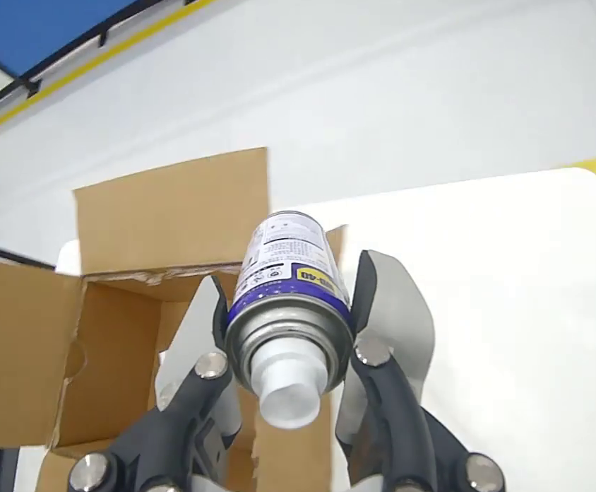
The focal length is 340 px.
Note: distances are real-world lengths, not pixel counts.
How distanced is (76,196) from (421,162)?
977 mm

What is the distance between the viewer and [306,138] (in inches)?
52.75

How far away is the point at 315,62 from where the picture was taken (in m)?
1.46

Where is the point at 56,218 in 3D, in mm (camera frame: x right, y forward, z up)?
(-1278, 1789, 141)

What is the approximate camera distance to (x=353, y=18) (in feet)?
4.73

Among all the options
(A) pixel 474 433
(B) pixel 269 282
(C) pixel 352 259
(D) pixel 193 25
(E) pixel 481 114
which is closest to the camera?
(B) pixel 269 282

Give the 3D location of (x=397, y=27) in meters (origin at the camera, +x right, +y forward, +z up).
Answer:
(0.385, 1.333, 0.857)

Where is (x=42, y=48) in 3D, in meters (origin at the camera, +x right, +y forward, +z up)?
(-1.676, 2.184, 1.291)

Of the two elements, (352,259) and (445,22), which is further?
(445,22)

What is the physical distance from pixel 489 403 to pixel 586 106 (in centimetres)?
105.9

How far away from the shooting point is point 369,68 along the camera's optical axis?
132.6 centimetres

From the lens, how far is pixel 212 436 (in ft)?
0.26

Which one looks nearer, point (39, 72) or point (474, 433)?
point (474, 433)

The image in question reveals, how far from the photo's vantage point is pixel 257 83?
1.56m

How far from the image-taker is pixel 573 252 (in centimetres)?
38.6

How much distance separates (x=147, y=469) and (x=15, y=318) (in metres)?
0.47

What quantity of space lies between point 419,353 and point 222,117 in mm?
1657

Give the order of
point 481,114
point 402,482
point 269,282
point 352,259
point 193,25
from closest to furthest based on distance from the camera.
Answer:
1. point 402,482
2. point 269,282
3. point 352,259
4. point 481,114
5. point 193,25

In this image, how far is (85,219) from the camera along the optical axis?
46.3 centimetres

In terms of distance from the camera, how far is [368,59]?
1.34m

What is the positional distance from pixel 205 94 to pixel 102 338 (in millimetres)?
1502

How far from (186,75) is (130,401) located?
174.3 centimetres
